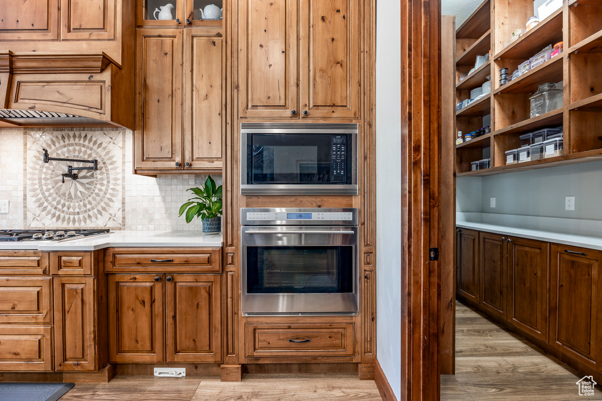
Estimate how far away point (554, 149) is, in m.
2.21
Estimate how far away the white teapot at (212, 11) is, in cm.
220.5
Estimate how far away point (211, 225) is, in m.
2.30
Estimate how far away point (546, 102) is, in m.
2.39
